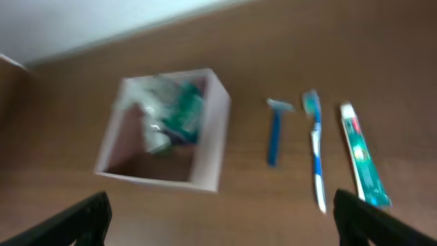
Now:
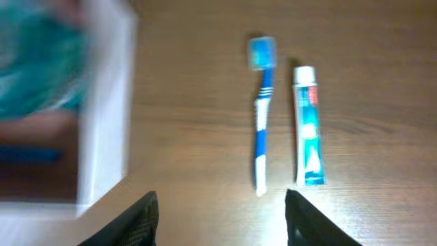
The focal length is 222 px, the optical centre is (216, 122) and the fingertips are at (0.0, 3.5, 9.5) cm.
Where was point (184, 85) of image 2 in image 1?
[260, 129]
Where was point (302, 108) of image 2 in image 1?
[350, 134]
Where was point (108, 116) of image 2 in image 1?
[212, 139]
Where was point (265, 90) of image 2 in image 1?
[316, 125]
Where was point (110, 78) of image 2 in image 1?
[215, 119]
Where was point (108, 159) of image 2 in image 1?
[211, 164]
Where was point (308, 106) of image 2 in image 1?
[354, 132]
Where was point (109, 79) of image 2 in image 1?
[214, 118]
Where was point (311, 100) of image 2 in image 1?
[355, 127]
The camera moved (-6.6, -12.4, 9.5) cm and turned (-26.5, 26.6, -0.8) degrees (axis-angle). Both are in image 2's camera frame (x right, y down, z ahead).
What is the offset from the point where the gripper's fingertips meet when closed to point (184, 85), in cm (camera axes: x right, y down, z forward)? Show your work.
Same point in image 1: (260, 129)
Lens distortion: small
Without the rotation = (260, 129) rotated by (26.5, -26.6, 0.8) degrees = (153, 17)
Parallax in y = 17 - 85 = -68 px
Pixels from centre = 17 - 122 = -105 px
Depth = (focal length × move down - pixels from centre × move ahead) / parallax = (222 × (-12.4) - (-105) × 9.5) / (-68) = (-2752.8 - (-997.5)) / (-68) = -1755.3 / (-68) = 25.8 cm
Right of the camera = (x - centre x) × depth / focal length = (184 - 216) × 25.8 / 222 = -3.7 cm
Down from the camera = (y - centre y) × depth / focal length = (85 - 122) × 25.8 / 222 = -4.3 cm
Offset = (right, down, depth) - fingertips = (-3.7, -4.3, 25.8) - (0.0, 3.5, 9.5) = (-3.7, -7.8, 16.3) cm
Between the fingers? no
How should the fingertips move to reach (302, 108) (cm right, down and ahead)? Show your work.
Same point in image 1: (350, 134)
Lens distortion: small
Without the rotation = (350, 134) rotated by (26.5, -26.6, 0.8) degrees = (238, 32)
Parallax in y = 32 - 108 = -76 px
Pixels from centre = 32 - 122 = -90 px
Depth = (focal length × move down - pixels from centre × move ahead) / parallax = (222 × (-12.4) - (-90) × 9.5) / (-76) = (-2752.8 - (-855)) / (-76) = -1897.8 / (-76) = 25.0 cm
Right of the camera = (x - centre x) × depth / focal length = (302 - 216) × 25.0 / 222 = 9.7 cm
Down from the camera = (y - centre y) × depth / focal length = (108 - 122) × 25.0 / 222 = -1.6 cm
Offset = (right, down, depth) - fingertips = (9.7, -1.6, 25.0) - (0.0, 3.5, 9.5) = (9.7, -5.1, 15.5) cm
Between the fingers? no
